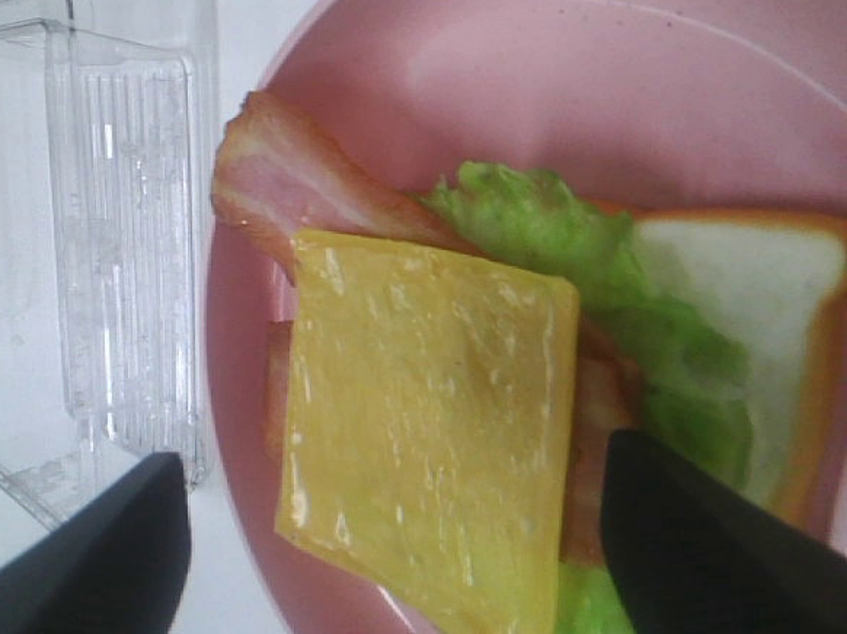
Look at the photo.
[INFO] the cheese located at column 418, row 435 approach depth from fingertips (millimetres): 41
